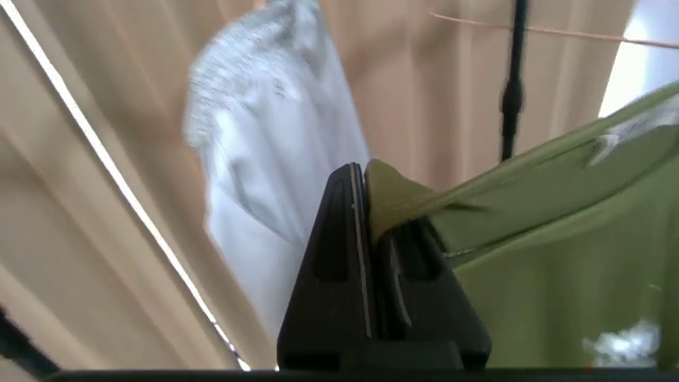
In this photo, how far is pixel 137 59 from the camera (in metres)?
0.482

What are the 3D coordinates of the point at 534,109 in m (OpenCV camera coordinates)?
(0.514, -0.204, 0.887)

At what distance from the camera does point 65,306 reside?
62.3 cm

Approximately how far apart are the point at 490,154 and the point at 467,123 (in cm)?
14.0

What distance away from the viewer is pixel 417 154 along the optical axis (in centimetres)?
80.0

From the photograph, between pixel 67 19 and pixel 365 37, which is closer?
pixel 67 19

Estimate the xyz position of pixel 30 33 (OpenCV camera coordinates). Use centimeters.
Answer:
(-37.7, -19.1, 42.6)

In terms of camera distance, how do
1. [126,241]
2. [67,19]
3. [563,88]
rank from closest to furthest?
[67,19]
[126,241]
[563,88]

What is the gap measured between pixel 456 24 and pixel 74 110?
0.672m

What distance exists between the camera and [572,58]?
858 mm

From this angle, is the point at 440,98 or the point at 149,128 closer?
the point at 149,128

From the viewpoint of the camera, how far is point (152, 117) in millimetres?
522

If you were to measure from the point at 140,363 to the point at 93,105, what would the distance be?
23.01 inches

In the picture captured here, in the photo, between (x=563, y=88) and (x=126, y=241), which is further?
(x=563, y=88)

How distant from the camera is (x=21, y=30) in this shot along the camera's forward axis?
0.422 meters

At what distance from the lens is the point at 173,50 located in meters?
0.497

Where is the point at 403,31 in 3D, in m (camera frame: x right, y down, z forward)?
(0.128, -0.295, 0.645)

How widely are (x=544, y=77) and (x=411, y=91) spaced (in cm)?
39.3

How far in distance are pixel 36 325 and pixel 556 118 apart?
1262 millimetres

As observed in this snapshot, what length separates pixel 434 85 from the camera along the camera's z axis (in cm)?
72.8

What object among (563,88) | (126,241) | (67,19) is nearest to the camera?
(67,19)

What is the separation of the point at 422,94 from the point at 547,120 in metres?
0.443

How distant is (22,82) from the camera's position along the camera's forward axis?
44.2cm
